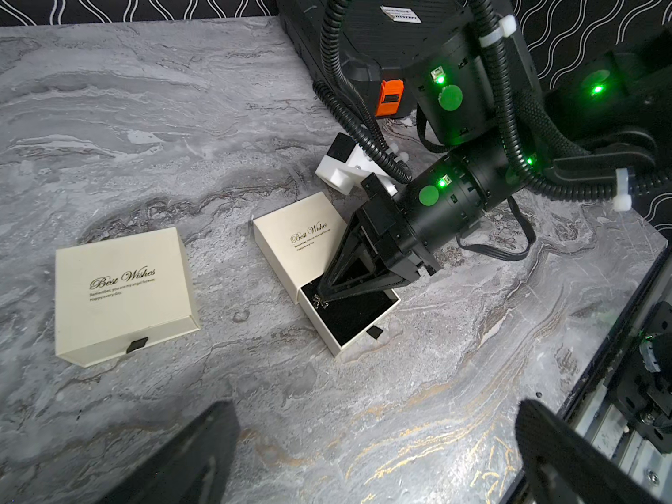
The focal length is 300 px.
> need to line the fingers up with the earrings at (320, 303), which way, left or right?
[A] right [B] left
B
> Looking down the gripper's axis, how far ahead of the tips is the earrings at (320, 303)?
[A] 347 mm [B] 34 mm [C] 73 mm [D] 160 mm
D
